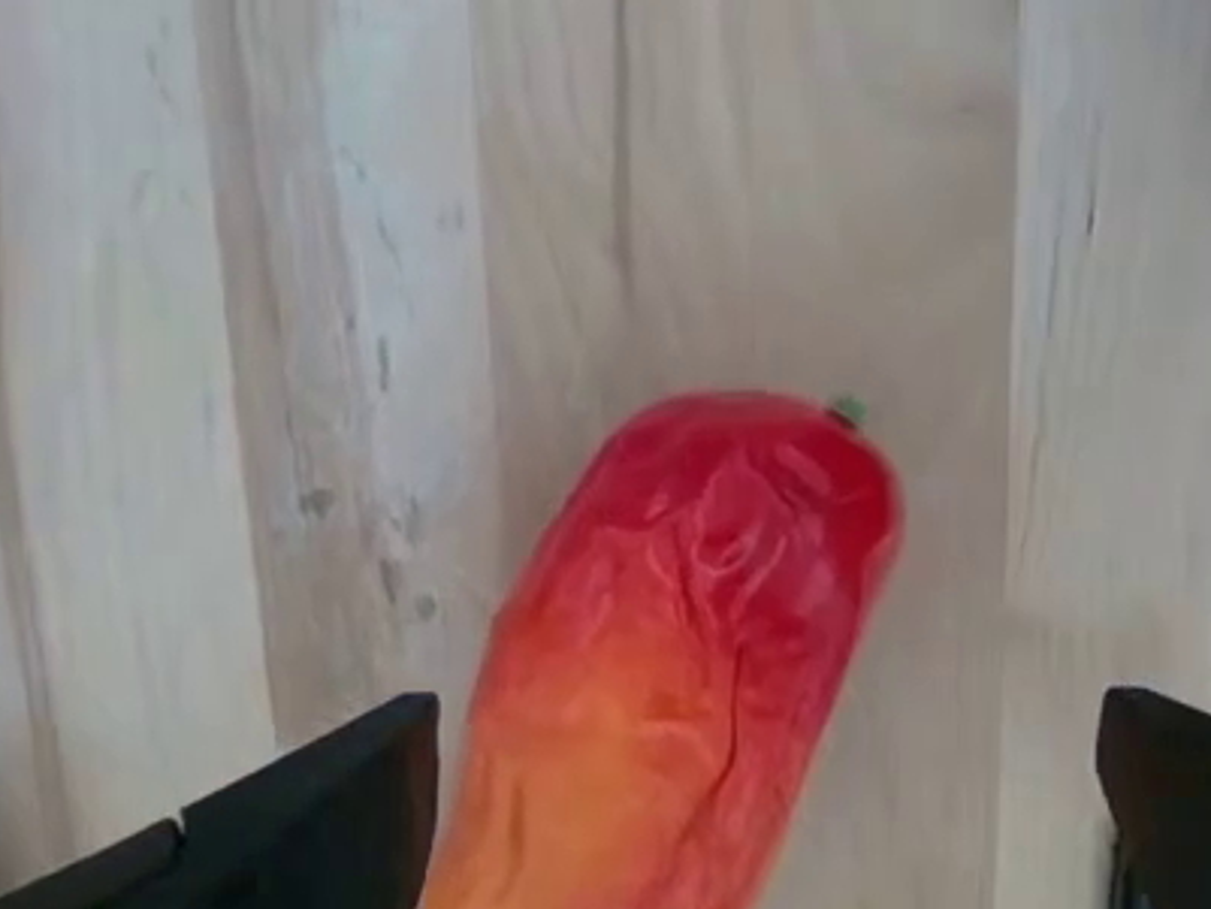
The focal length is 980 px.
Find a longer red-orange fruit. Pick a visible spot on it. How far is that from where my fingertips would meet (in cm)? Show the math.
Where the fingertips would meet: at (765, 725), depth ≈ 11.0 cm
Longer red-orange fruit: at (677, 623), depth ≈ 13.9 cm
Ahead = object depth − fingertip depth = 13.9 − 11.0 = 2.9 cm
Right of the fingertips ≈ -1.0 cm
Down from the fingertips ≈ -0.9 cm
Distance = √(ahead² + right² + down²) = √(2.9² + (-1.0)² + (-0.9)²) = 3.2 cm
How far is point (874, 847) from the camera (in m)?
0.197
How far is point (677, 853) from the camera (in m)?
0.143
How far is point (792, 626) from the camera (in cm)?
14.0
